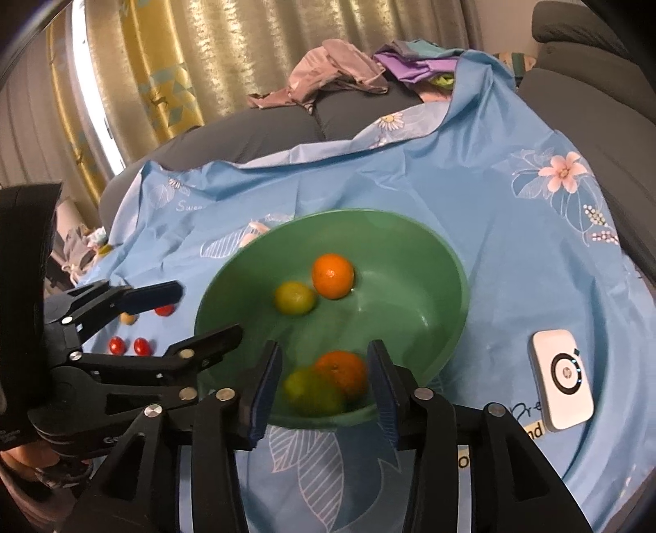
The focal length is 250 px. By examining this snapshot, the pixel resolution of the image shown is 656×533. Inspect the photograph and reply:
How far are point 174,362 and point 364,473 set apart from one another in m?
0.143

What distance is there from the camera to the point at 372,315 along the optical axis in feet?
0.786

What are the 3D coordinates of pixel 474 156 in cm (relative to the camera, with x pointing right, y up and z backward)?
(33.0, 27.8, -44.3)

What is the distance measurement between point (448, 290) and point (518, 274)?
15.4cm

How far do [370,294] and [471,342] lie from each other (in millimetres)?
111

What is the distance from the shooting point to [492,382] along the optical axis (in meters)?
0.163

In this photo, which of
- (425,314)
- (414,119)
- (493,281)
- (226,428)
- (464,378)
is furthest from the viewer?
(414,119)

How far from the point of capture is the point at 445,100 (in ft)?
1.517

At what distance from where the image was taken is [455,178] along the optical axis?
16.62 inches

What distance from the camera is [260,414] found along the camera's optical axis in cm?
7.4

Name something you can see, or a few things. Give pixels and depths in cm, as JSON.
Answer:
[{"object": "green bowl", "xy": [411, 238], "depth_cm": 21.6}]

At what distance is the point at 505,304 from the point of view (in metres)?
0.213

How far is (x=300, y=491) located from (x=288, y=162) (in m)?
0.601

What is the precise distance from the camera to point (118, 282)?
351mm

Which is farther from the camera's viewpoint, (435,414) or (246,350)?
(246,350)

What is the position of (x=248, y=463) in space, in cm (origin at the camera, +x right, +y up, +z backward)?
(-6.2, -14.3, -15.5)

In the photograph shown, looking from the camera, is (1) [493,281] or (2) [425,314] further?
(1) [493,281]

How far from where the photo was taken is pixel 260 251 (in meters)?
0.248
